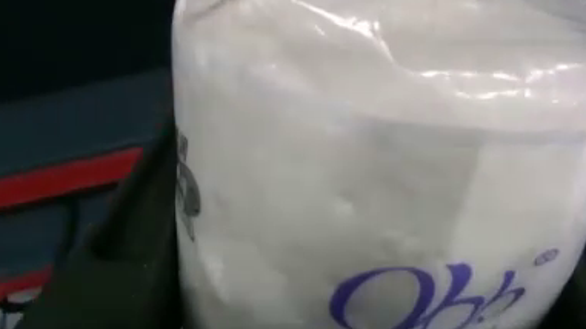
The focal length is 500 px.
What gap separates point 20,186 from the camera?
61.6 centimetres

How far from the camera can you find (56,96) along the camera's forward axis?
25.12 inches

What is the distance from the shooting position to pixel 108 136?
2.039 feet

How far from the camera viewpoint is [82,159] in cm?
61.3

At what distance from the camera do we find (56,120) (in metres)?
0.627

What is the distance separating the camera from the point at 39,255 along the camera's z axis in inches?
37.99
